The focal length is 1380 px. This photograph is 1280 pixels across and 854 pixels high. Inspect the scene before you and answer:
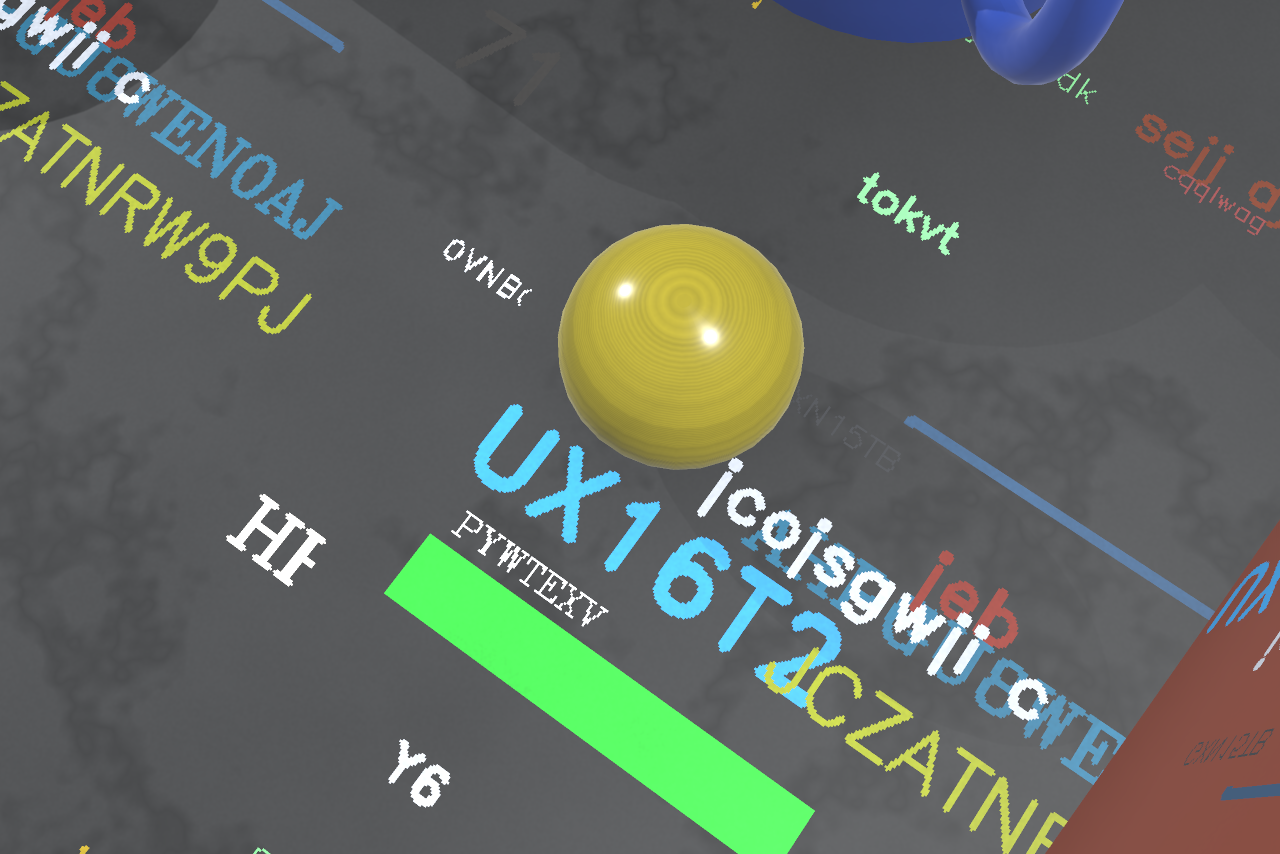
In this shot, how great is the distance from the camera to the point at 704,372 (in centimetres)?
20.5

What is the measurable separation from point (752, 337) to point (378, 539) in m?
0.075

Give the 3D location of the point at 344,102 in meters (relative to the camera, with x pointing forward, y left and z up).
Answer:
(0.260, 0.056, 0.061)

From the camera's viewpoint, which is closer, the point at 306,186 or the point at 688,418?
the point at 688,418

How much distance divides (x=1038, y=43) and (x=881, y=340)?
0.060 m

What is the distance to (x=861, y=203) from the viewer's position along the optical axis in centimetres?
25.4

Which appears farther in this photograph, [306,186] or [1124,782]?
[306,186]

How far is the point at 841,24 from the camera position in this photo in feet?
0.859

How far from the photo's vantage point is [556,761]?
8.83 inches

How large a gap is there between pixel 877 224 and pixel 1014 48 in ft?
0.149

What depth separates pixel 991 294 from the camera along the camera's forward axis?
0.248 m

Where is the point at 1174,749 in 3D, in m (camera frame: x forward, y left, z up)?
(0.196, -0.076, -0.046)

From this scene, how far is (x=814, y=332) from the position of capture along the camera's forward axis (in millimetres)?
246

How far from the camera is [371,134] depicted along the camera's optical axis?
0.845 feet

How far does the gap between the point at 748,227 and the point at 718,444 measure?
56 millimetres

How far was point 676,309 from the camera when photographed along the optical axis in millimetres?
205

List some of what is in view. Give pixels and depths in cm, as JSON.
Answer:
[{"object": "ball", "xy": [680, 346], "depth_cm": 20.4}]

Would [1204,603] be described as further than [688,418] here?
Yes
